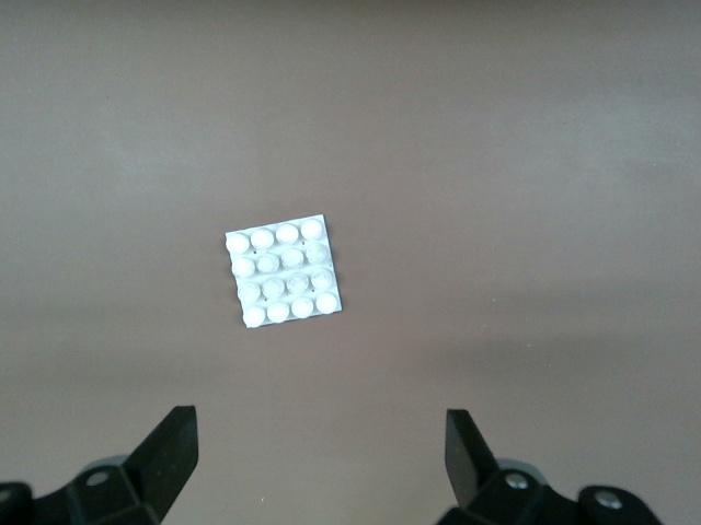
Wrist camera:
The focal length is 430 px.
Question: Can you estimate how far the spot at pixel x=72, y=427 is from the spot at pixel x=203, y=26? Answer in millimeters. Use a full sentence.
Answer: The distance separating the spot at pixel x=203, y=26 and the spot at pixel x=72, y=427 is roughly 559 millimetres.

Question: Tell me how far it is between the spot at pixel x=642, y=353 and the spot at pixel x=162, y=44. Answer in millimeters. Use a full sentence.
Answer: The spot at pixel x=642, y=353 and the spot at pixel x=162, y=44 are 742 millimetres apart.

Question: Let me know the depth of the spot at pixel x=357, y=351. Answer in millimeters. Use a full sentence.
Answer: Along the camera's viewing axis, the spot at pixel x=357, y=351 is 569 millimetres out.

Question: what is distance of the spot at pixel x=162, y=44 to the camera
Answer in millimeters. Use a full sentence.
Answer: The distance from the camera to the spot at pixel x=162, y=44 comes out to 516 millimetres.

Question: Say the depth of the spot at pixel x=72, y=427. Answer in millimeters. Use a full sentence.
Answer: The range from the camera to the spot at pixel x=72, y=427 is 579 millimetres.

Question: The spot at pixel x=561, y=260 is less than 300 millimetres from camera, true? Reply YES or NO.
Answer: NO

